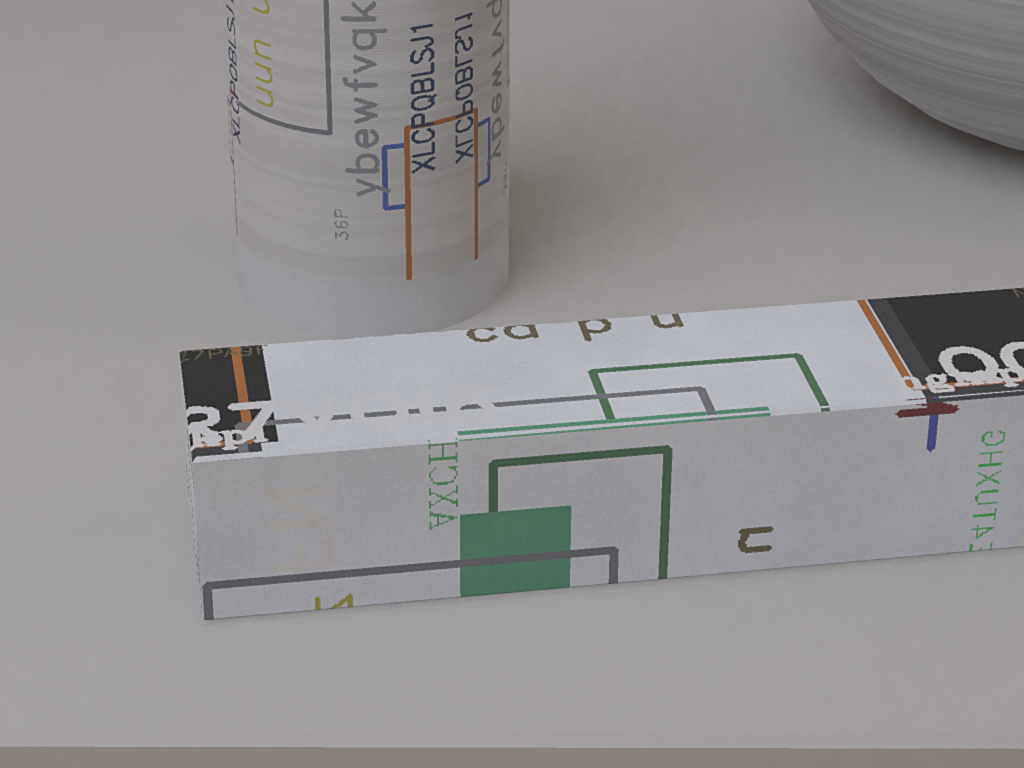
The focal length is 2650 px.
What depth would a depth sensor at the camera report for pixel 294,266?
Answer: In this image, the depth of pixel 294,266 is roughly 618 mm.
Estimate the distance from the camera to pixel 713,305.
Answer: The range from the camera to pixel 713,305 is 639 mm.
Depth to pixel 163,516, please.
Answer: Relative to the camera, pixel 163,516 sits at a depth of 556 mm.
Could you estimate how far pixel 833,351 is from the camera?
Answer: The camera sees pixel 833,351 at a depth of 542 mm.
